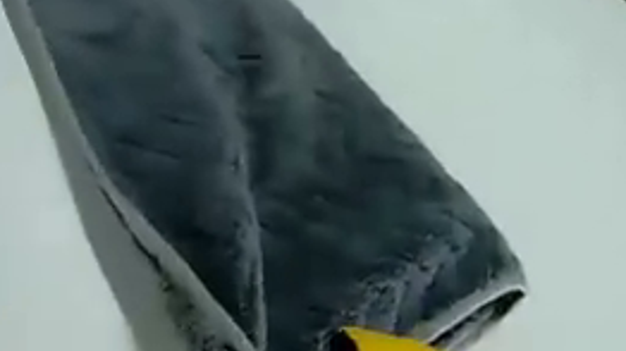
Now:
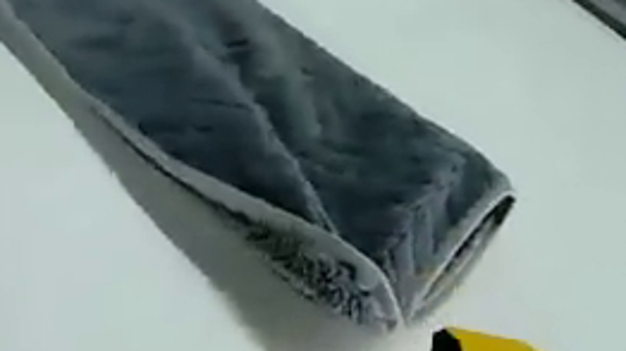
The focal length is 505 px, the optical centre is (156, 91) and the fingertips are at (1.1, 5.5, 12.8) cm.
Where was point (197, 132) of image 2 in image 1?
[156, 155]
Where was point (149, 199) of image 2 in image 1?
[92, 222]
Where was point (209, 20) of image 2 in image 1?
[230, 24]
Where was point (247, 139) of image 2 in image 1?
[203, 171]
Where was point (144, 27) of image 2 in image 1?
[152, 25]
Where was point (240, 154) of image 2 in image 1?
[192, 187]
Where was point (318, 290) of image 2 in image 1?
out of view
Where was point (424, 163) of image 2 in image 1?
[419, 233]
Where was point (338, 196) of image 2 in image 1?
[295, 255]
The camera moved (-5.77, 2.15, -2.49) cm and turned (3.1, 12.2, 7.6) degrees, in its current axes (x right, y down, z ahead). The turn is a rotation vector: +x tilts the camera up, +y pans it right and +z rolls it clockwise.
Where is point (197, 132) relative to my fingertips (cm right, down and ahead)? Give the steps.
Same point in image 1: (156, 155)
Lens distortion: small
Without the rotation = (156, 155) rotated by (-3.1, -12.2, -7.6) degrees = (57, 191)
Disparity in x = 57 - 197 = -140 px
Pixels from centre = 57 - 156 = -99 px
Depth = (focal length × move right - pixels from centre × move ahead) / disparity = (505 × (-5.77) - (-99) × (-2.49)) / (-140) = (-2913.85 - 246.51) / (-140) = -3160.36 / (-140) = 22.6 cm
Right of the camera = (x - centre x) × depth / focal length = (197 - 156) × 22.6 / 505 = 1.8 cm
Down from the camera = (y - centre y) × depth / focal length = (132 - 91) × 22.6 / 505 = 1.8 cm
From the fingertips = (right, down, depth) - fingertips = (1.8, 1.8, 22.6) - (1.1, 5.5, 12.8) = (0.7, -3.7, 9.8) cm
Between the fingers? no
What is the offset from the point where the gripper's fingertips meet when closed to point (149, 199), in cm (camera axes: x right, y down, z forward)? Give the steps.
Same point in image 1: (92, 222)
Lens distortion: small
Without the rotation = (92, 222) rotated by (-3.1, -12.2, -7.6) degrees = (-2, 274)
Disparity in x = -2 - 149 = -151 px
Pixels from centre = -2 - 156 = -158 px
Depth = (focal length × move right - pixels from centre × move ahead) / disparity = (505 × (-5.77) - (-158) × (-2.49)) / (-151) = (-2913.85 - 393.42) / (-151) = -3307.27 / (-151) = 21.9 cm
Right of the camera = (x - centre x) × depth / focal length = (149 - 156) × 21.9 / 505 = -0.3 cm
Down from the camera = (y - centre y) × depth / focal length = (199 - 91) × 21.9 / 505 = 4.7 cm
From the fingertips = (right, down, depth) - fingertips = (-0.3, 4.7, 21.9) - (1.1, 5.5, 12.8) = (-1.4, -0.8, 9.1) cm
Between the fingers? no
